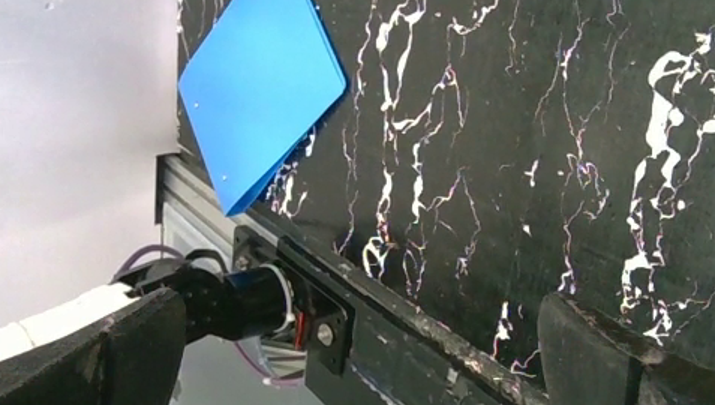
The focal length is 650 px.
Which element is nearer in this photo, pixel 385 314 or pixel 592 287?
pixel 592 287

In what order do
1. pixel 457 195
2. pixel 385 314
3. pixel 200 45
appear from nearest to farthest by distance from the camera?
1. pixel 457 195
2. pixel 385 314
3. pixel 200 45

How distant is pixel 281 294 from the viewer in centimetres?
59.4

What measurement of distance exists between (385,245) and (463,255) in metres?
0.082

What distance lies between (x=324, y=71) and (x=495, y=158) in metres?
0.184

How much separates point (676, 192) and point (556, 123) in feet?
0.260

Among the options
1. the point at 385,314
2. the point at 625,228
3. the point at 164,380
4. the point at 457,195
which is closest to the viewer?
the point at 164,380

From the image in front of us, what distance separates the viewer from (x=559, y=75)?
361 mm

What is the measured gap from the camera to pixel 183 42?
73.9cm

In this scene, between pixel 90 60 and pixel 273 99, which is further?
pixel 90 60

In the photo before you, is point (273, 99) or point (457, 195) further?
point (273, 99)

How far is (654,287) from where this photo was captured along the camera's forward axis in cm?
33.0

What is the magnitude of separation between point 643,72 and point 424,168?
0.171 meters

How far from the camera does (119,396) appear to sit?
4.48 inches

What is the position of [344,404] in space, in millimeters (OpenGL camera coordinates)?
(-11, -181, -579)

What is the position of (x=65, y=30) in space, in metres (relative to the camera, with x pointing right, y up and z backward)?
(-0.306, 0.180, -0.705)

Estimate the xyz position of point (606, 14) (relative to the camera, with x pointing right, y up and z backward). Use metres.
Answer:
(0.130, 0.098, -0.334)

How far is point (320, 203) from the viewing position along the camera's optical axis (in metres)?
0.567

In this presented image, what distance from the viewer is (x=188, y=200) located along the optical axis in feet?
2.607

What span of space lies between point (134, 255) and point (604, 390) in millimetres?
786

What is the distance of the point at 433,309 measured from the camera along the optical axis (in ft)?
1.534

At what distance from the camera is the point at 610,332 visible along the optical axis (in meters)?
0.111

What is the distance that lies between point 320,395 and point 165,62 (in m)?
0.427
